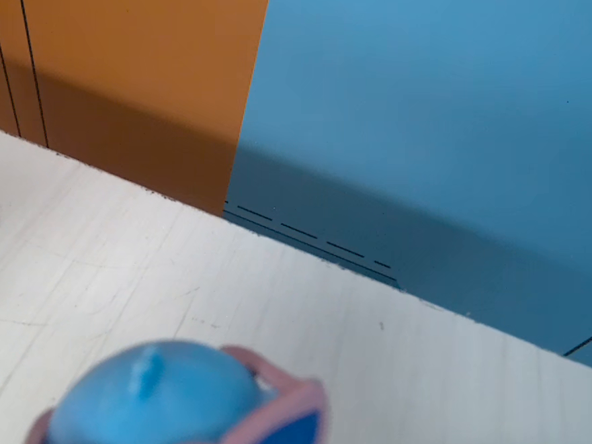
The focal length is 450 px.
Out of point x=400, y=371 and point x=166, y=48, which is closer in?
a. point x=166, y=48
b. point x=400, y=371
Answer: b
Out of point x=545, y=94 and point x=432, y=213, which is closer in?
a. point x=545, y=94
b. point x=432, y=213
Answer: a
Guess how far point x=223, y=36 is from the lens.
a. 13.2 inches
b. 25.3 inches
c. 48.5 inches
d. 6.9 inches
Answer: a
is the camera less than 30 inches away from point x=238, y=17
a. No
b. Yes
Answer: b
